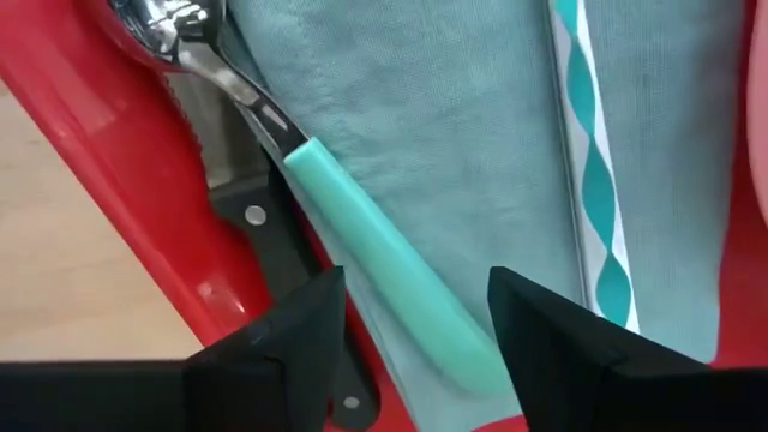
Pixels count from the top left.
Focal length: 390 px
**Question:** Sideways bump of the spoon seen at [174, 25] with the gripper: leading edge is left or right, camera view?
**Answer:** left

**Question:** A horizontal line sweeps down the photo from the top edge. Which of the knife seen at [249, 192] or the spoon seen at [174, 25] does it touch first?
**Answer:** the spoon

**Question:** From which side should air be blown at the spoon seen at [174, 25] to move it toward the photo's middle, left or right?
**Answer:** left

